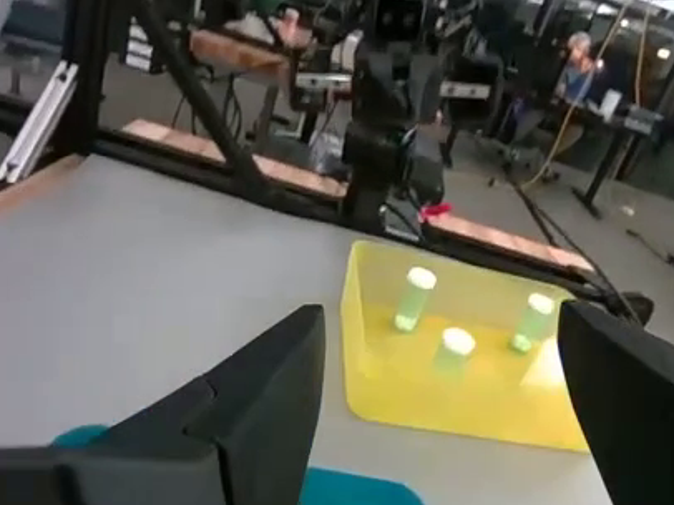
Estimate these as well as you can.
Along the gripper's pointing direction, the yellow bin located at (422, 401) lies ahead of the fingertips by 9.7 inches.
For the jaws to point directly at the yellow bin located at (422, 401), the camera frame direction is down.
